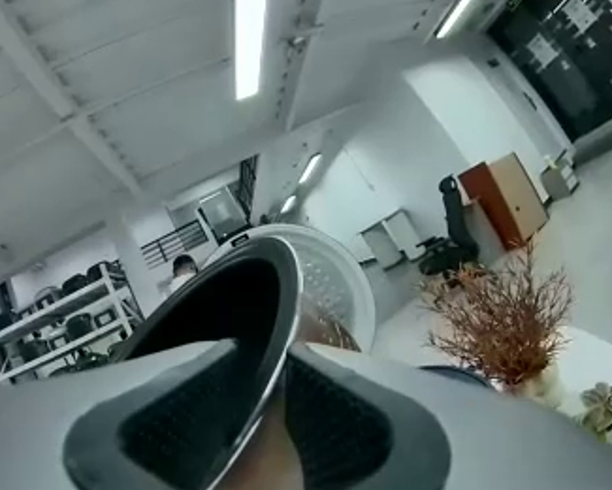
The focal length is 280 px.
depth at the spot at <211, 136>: 2.99m.
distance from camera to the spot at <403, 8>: 2.52m.
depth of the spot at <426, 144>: 3.24m.
